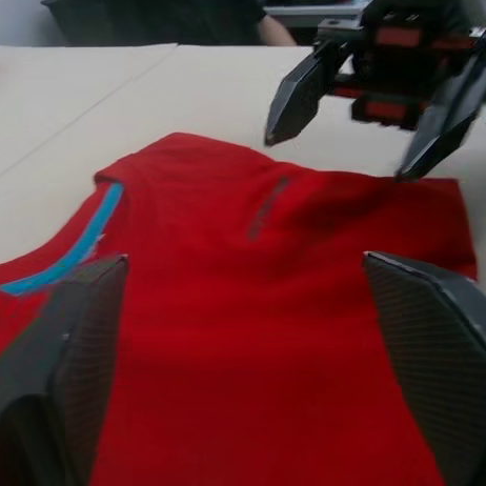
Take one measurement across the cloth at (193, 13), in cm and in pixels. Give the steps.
Real span ≈ 34.2 cm
Edge pixels: (108, 13), (265, 13)
Span in pixels = 265 - 108 = 157 px
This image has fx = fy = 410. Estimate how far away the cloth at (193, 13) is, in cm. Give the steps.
Distance = focal length * real span / span in pixels = 410 * 34.2 / 157 = 89.3 cm
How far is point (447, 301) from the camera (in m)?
0.069
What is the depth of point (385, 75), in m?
0.209
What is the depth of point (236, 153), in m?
0.335
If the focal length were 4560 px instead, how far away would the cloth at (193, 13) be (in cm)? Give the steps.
Distance = focal length * real span / span in pixels = 4560 * 34.2 / 157 = 993.3 cm
